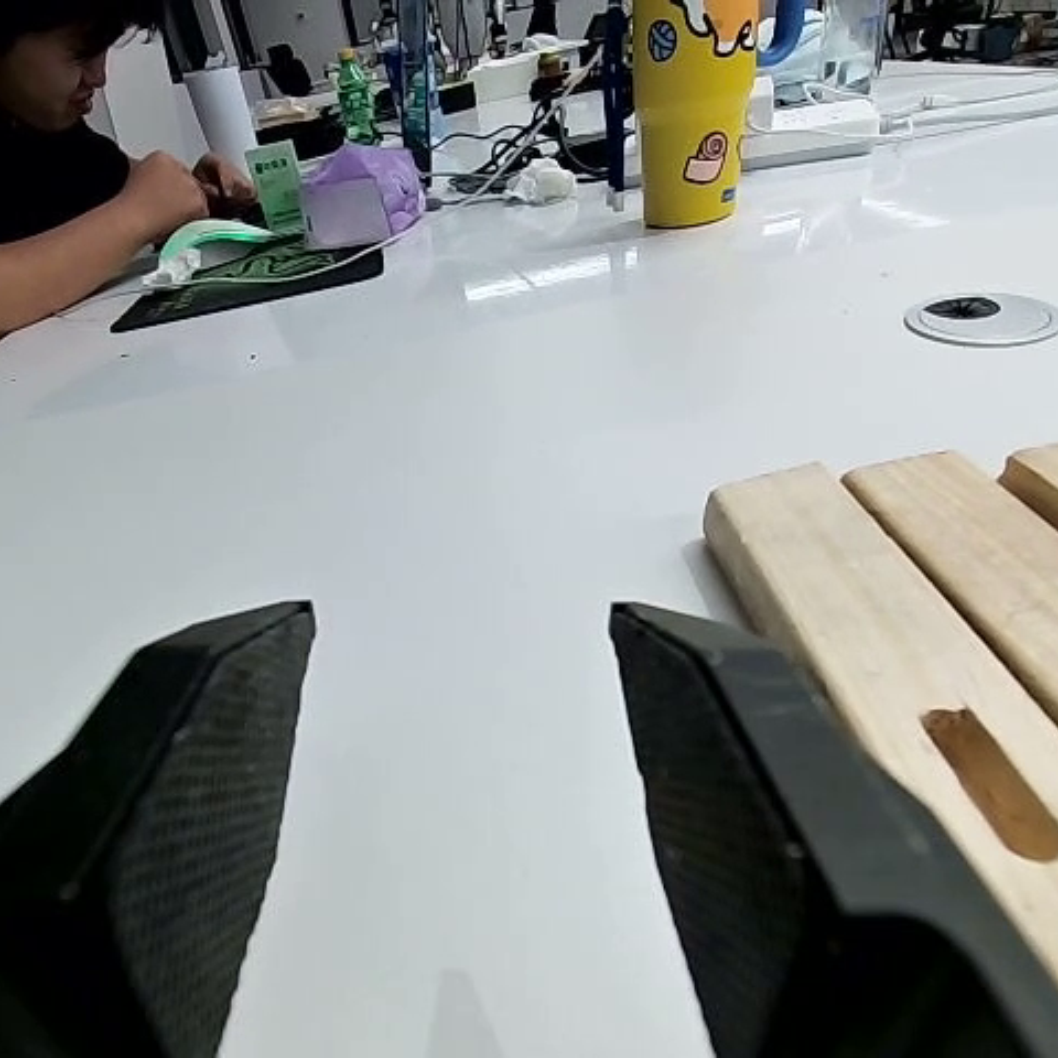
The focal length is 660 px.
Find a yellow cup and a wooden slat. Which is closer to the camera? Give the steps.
Yellow cup: pixel (695, 45), depth ~ 43.2 cm
Wooden slat: pixel (818, 574), depth ~ 16.1 cm
Depths: 16.1 < 43.2
Closer: wooden slat
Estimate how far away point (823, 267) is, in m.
0.38
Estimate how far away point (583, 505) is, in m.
0.24
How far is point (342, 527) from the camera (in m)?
0.26
